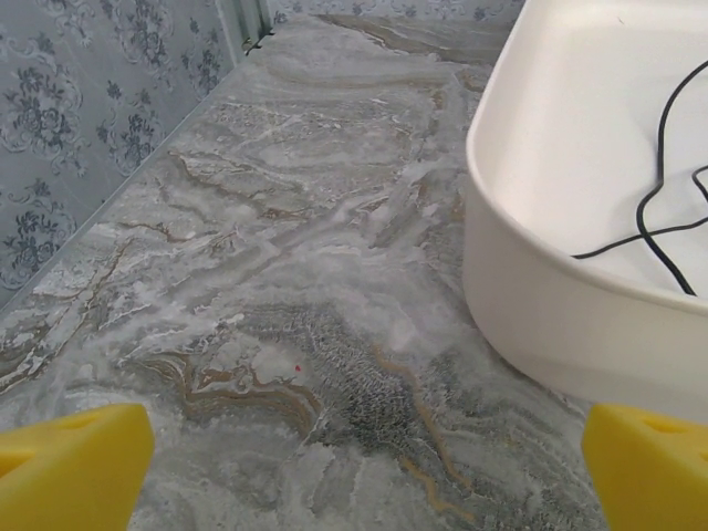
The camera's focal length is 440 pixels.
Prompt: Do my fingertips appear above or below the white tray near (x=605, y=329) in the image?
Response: below

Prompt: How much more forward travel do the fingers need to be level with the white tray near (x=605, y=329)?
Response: 2 cm

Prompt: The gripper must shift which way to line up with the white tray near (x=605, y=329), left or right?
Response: right

